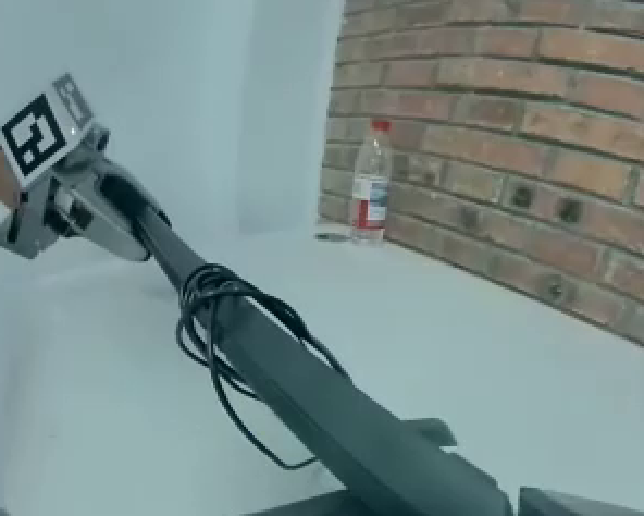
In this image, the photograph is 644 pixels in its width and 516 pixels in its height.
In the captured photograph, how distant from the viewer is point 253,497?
0.162 meters

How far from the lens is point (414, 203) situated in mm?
607

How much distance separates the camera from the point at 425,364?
10.86 inches

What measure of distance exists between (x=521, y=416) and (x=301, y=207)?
0.716m

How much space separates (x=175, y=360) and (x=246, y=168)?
53.9cm

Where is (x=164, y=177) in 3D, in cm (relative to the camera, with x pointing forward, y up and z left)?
(70.0, 16.3, 31.7)

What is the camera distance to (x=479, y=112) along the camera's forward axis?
1.583 ft

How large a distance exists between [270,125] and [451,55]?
0.394 meters

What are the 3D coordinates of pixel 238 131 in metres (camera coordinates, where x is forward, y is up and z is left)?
(0.725, 0.258, 0.179)

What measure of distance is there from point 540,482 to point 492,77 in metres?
0.551

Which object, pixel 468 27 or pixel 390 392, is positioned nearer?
pixel 390 392

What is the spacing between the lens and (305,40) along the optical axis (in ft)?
2.371

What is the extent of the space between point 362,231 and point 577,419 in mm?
474

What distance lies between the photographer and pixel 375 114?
66.9 centimetres

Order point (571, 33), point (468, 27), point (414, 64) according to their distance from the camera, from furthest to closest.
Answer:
point (414, 64)
point (468, 27)
point (571, 33)

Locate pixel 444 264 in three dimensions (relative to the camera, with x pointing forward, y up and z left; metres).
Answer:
(0.555, -0.006, -0.210)

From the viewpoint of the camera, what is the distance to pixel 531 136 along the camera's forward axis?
0.415 m

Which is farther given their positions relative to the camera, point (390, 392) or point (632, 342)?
point (632, 342)

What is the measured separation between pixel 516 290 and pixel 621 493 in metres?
0.371

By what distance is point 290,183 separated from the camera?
2.676 feet

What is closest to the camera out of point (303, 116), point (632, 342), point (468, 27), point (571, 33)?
point (632, 342)

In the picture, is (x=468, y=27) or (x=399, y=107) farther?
(x=399, y=107)

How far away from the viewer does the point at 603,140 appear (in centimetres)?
33.1
